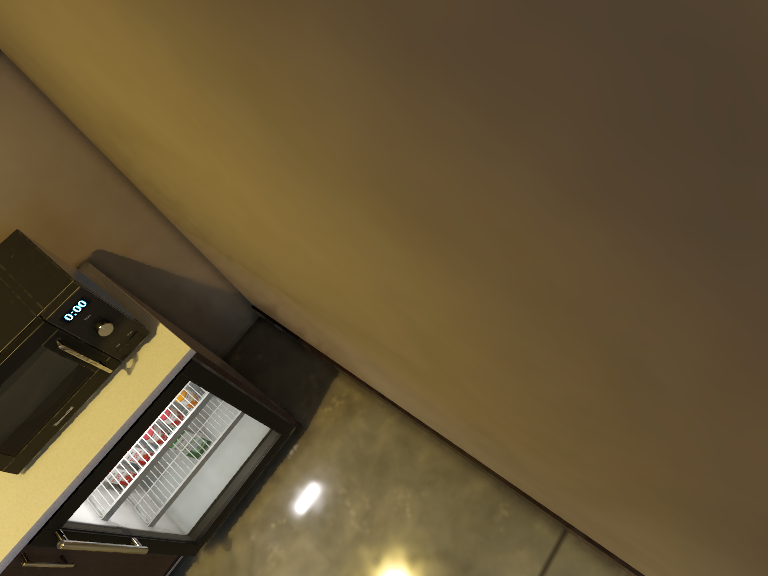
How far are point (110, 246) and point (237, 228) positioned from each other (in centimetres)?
81.2

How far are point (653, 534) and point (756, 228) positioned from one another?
0.996 metres

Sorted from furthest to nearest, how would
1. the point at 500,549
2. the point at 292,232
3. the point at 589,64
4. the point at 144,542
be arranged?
the point at 500,549, the point at 144,542, the point at 292,232, the point at 589,64

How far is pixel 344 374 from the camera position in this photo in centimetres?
220.9

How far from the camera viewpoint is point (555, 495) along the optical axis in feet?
4.553

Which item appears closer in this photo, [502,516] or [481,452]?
[481,452]

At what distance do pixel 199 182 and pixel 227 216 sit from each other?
0.119 m

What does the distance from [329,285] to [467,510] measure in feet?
4.007

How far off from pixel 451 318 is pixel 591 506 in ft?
2.587

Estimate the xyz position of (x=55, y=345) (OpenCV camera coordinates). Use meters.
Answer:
(-0.827, 0.145, 1.221)

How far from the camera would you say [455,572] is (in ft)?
5.710

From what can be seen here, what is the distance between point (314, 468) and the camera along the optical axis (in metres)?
2.051

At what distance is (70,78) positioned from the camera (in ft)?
3.401

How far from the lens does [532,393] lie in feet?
2.561

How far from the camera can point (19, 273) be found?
4.208 ft

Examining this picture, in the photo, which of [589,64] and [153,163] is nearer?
[589,64]

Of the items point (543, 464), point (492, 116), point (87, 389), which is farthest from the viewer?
point (87, 389)

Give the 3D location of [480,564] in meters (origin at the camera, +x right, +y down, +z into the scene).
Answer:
(0.345, 0.988, 1.734)

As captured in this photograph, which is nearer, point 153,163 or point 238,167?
point 238,167

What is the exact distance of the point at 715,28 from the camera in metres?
0.214

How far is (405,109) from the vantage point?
398mm

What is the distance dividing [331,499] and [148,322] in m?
1.034

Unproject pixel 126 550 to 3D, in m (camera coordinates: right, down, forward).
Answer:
(-0.772, 0.787, 1.455)
